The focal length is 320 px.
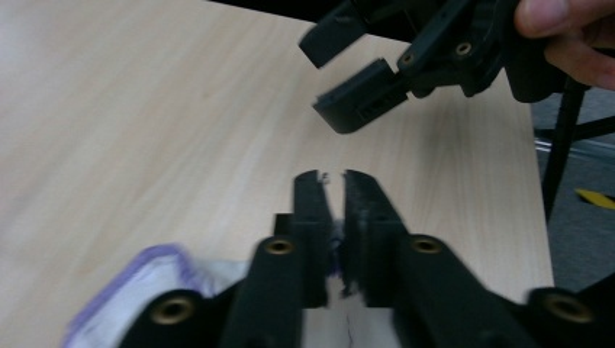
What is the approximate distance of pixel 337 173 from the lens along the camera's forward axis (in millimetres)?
214

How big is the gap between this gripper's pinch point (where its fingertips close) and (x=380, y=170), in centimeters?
11.2

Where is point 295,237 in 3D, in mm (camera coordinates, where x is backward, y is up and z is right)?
(-78, -16, -3)

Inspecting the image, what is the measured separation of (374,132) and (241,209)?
113mm

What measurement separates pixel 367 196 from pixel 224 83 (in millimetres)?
205

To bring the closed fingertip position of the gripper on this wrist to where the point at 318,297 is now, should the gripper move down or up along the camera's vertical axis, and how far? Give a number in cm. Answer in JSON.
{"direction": "down", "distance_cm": 2.3}

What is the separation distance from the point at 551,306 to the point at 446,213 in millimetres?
153

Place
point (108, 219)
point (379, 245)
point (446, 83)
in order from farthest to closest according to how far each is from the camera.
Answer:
1. point (108, 219)
2. point (446, 83)
3. point (379, 245)

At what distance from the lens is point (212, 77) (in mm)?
262

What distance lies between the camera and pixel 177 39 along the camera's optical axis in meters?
0.288

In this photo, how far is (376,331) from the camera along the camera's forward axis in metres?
0.156

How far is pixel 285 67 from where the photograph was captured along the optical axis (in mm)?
272

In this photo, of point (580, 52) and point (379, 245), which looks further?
point (580, 52)

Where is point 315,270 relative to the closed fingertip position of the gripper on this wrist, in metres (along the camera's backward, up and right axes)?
(0.036, -0.016, -0.008)

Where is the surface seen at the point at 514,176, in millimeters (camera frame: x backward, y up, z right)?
(-219, -1, 145)

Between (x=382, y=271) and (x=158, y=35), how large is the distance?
0.305 metres

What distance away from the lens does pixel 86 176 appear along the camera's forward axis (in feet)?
0.672

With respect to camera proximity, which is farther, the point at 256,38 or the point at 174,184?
the point at 256,38

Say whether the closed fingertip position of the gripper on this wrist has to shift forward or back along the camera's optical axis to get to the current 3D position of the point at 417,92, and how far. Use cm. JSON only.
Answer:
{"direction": "forward", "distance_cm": 2.6}

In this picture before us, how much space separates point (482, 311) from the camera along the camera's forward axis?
0.170 feet

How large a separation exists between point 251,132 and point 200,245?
0.293 feet

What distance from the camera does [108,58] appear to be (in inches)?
10.61

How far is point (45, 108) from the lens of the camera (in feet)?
0.773

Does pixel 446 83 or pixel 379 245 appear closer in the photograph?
pixel 379 245

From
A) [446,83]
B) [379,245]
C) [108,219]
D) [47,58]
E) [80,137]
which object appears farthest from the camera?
[47,58]

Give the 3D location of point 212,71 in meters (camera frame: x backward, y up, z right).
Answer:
(-0.266, 0.087, -0.081)

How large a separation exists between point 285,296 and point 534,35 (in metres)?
0.135
